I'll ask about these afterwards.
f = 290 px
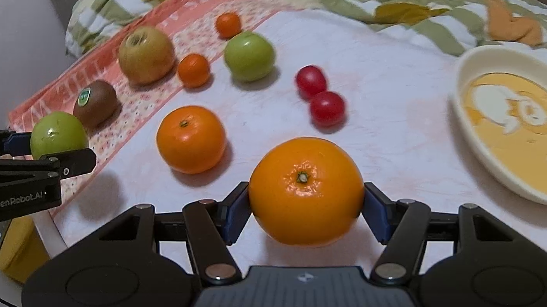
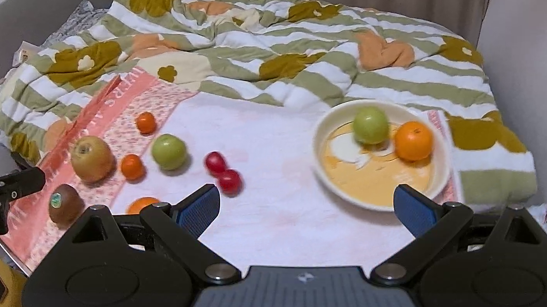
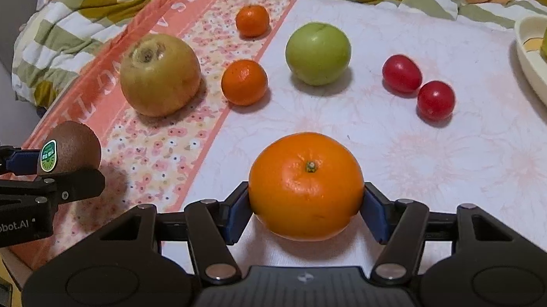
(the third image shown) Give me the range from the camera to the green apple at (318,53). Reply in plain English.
Approximately 22 centimetres.
